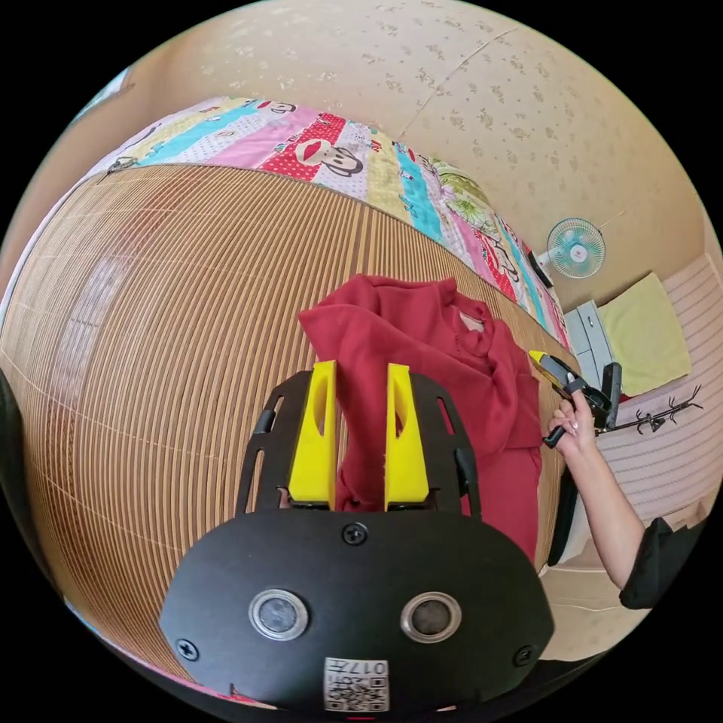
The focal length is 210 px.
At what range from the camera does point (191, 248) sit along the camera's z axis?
0.192 metres

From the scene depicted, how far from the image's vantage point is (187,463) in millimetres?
143

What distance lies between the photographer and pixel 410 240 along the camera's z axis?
16.66 inches

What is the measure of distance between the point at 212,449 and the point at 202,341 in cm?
10.9

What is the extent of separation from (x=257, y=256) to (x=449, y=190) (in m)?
0.901

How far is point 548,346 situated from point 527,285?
300mm

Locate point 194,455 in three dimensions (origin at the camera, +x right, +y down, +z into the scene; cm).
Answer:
(-15.8, 8.0, 14.9)

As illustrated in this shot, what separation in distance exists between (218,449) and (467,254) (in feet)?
2.495

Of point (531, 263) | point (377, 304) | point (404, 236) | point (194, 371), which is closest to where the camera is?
point (194, 371)

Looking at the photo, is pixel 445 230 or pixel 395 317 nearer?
pixel 395 317

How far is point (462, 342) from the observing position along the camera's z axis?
356 mm

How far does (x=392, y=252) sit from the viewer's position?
374 mm

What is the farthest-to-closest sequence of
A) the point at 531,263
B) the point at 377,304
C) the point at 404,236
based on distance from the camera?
the point at 531,263 → the point at 404,236 → the point at 377,304

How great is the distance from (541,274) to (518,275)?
1.411 ft

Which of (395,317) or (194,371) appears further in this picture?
(395,317)

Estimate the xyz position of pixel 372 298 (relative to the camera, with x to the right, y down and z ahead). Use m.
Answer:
(0.009, -0.094, 0.274)

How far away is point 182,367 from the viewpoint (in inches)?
6.43

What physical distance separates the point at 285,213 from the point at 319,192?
0.398ft

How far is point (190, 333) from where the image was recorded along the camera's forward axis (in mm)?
175

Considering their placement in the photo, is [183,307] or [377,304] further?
[377,304]

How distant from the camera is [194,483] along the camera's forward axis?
0.141 metres

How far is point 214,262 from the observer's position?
0.205m

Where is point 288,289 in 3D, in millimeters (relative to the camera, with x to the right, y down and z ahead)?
(-95, -99, 243)
